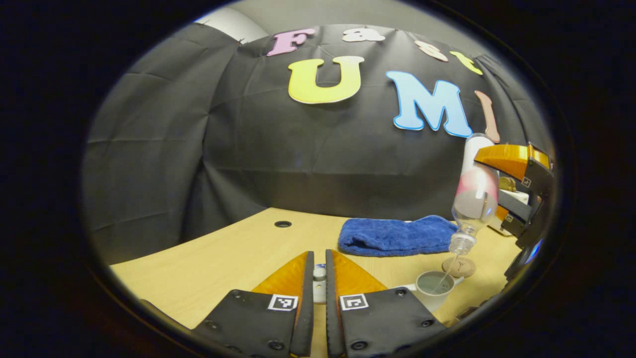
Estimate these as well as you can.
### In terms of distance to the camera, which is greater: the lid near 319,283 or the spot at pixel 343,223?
The spot at pixel 343,223.

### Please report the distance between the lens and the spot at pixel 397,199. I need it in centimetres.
Approximately 54.5 centimetres.

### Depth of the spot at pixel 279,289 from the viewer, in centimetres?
Approximately 7.4 centimetres.

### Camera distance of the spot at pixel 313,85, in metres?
Approximately 0.553 metres.

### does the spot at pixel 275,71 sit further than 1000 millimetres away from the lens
No.

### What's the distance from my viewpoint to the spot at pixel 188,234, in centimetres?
Approximately 56.7 centimetres.

